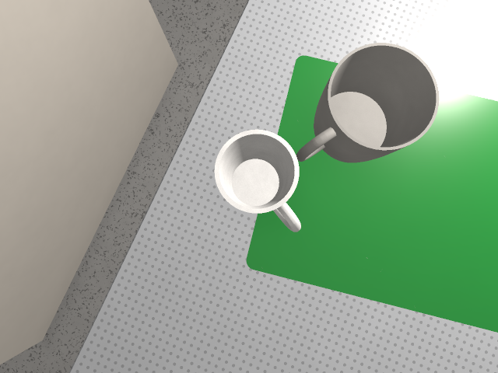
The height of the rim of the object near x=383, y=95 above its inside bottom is 0.095 m.
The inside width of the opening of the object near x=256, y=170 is 0.065 m.
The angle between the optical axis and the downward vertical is 6°.
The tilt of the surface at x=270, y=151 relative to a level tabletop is 86°.
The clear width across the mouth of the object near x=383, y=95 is 0.090 m.
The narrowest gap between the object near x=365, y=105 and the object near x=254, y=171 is 0.010 m.
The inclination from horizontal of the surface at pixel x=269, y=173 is 0°.
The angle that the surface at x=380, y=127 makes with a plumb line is 90°.
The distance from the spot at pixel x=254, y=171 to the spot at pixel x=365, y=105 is 0.148 m.
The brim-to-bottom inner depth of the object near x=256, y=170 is 0.089 m.
